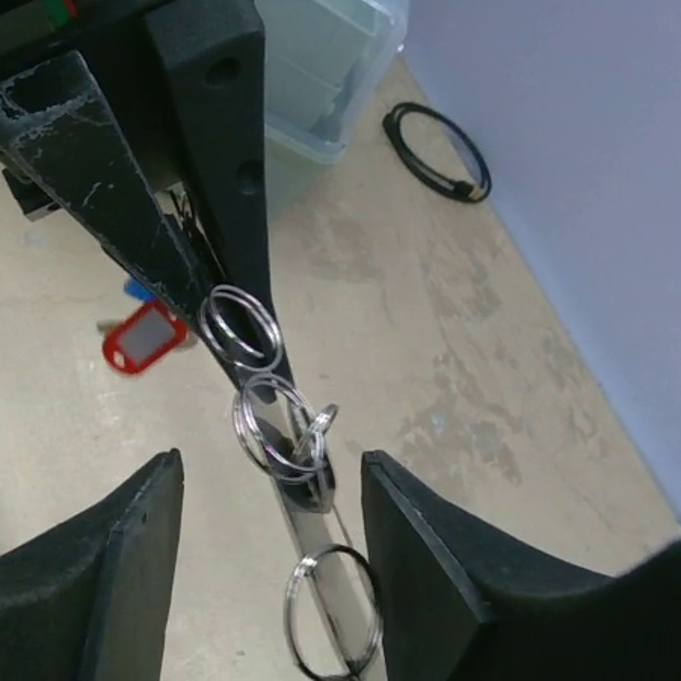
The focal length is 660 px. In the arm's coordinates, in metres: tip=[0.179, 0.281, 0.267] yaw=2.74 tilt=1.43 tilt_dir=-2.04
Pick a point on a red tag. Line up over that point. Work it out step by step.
Red tag: pixel (150, 332)
Spot straight below the gripper: (53, 630)
Error right in the image ≈ -0.023 m (measured parallel to the ground, though from here the point appears right of the landing spot)
Error up in the image ≈ 0.044 m
Image right, in the arm's axes = (cos(yaw), sin(yaw)) = (cos(2.74), sin(2.74)) = (-0.920, 0.391)
Image up, in the arm's axes = (-sin(yaw), cos(yaw)) = (-0.391, -0.920)
Move = error right · image right + error up · image up = -0.023 · (-0.920, 0.391) + 0.044 · (-0.391, -0.920) = (0.004, -0.049) m
New position = tip + move = (0.179, 0.281) + (0.004, -0.049) = (0.183, 0.232) m
Length of the move = √(0.004² + (-0.049)²) = 0.049 m
Already lined up (within 0.02 m)? 0.049 ≥ 0.02, so no
